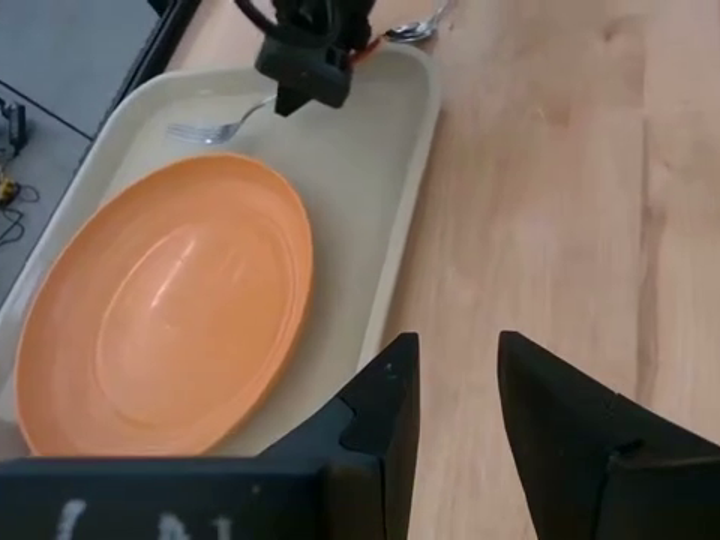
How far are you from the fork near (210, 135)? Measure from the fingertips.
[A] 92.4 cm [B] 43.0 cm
B
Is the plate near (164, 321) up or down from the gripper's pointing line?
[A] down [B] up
A
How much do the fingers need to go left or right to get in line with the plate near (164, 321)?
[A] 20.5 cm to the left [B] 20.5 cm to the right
A
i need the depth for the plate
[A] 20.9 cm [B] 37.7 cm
B
